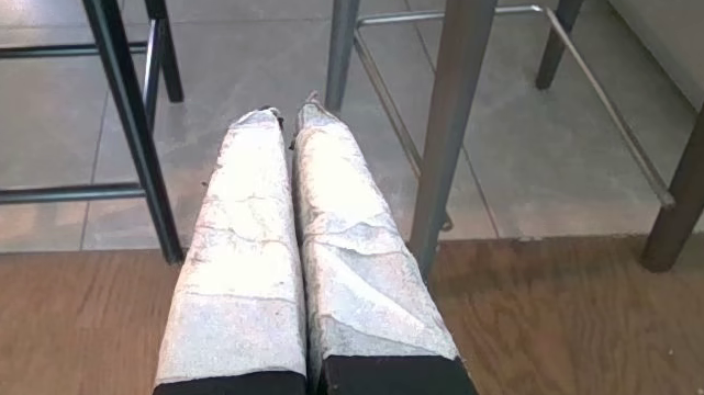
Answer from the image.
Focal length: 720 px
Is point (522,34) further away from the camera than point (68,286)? Yes.
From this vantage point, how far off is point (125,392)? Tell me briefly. Close to 0.85 m.
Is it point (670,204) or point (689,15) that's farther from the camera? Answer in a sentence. Point (689,15) sits farther back.
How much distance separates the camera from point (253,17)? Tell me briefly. Roughly 1.47 m.
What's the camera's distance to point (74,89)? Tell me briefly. Roughly 1.24 m from the viewpoint.
